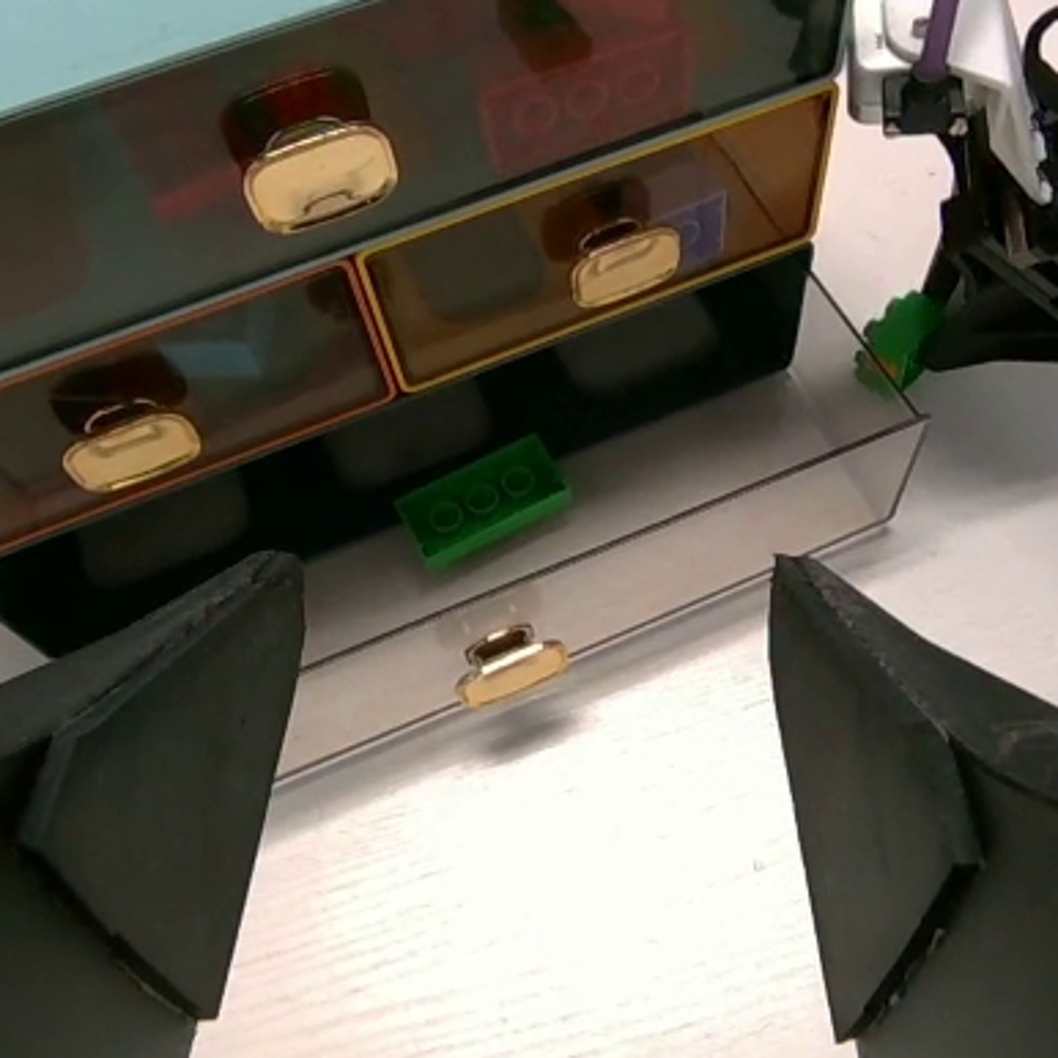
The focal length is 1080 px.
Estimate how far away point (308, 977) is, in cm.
35.6
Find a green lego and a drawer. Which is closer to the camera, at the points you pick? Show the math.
Green lego: at (494, 500), depth ≈ 42.7 cm
Drawer: at (483, 289), depth ≈ 35.5 cm
Depths: 35.5 < 42.7
Answer: drawer
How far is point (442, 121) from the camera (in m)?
0.297
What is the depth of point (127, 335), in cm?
30.5
